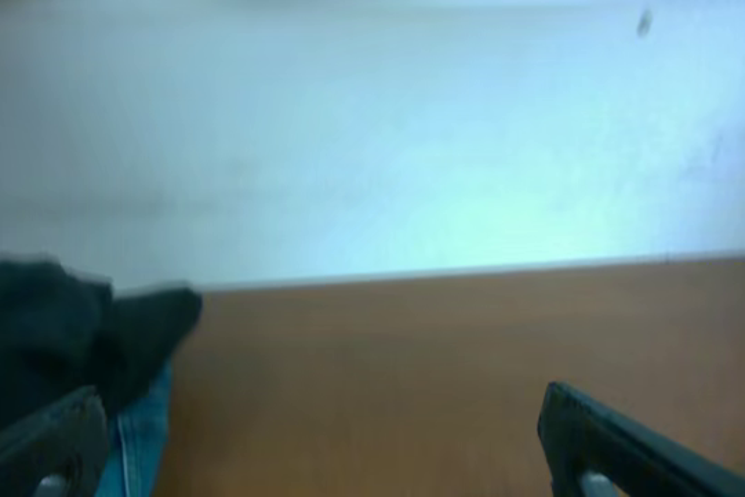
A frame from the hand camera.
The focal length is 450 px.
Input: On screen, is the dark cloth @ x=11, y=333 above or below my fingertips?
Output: In the 2D image, the dark cloth @ x=11, y=333 is above the fingertips.
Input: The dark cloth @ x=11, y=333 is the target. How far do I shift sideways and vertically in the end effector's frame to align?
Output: In the tool frame, pointing the fingers straight at the dark cloth @ x=11, y=333 calls for a shift of 0.165 m to the left and 0.070 m down.
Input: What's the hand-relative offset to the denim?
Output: Roughly 0.148 m to the left, 0.210 m down and 0.185 m forward.
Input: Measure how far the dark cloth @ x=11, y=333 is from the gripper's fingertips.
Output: Distance is 0.214 m.
